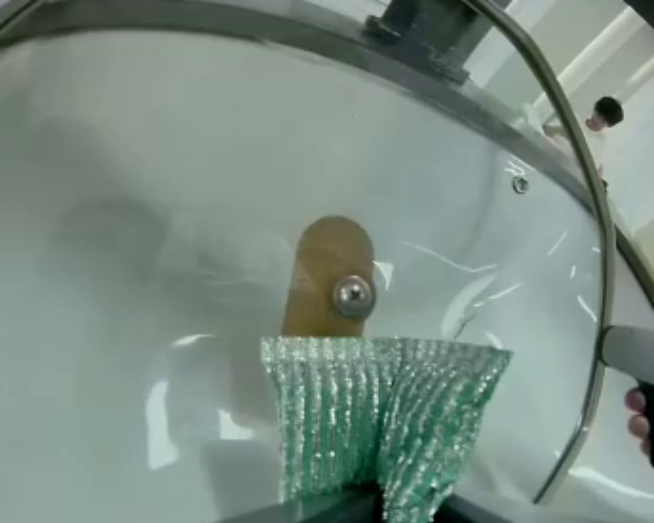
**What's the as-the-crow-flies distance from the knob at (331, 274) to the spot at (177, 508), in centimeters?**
14.7 cm

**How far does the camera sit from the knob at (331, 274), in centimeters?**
11.1 cm

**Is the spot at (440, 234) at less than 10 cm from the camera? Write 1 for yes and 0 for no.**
0

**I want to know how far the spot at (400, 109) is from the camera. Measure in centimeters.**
13.6 cm

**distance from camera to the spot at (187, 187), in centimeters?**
12.4 cm

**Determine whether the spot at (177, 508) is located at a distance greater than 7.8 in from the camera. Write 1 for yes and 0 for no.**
0

